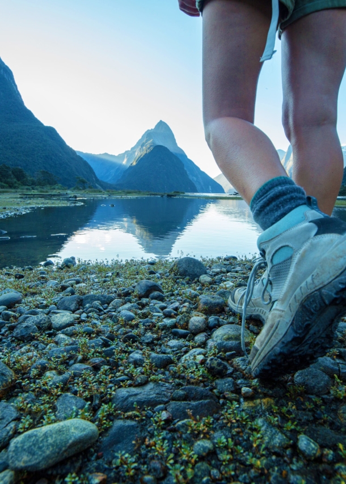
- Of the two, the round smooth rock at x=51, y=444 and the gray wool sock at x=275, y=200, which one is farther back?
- the gray wool sock
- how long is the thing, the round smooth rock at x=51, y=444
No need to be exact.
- ~0.14 meters
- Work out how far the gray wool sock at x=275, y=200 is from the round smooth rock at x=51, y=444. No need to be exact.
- ~0.51 meters
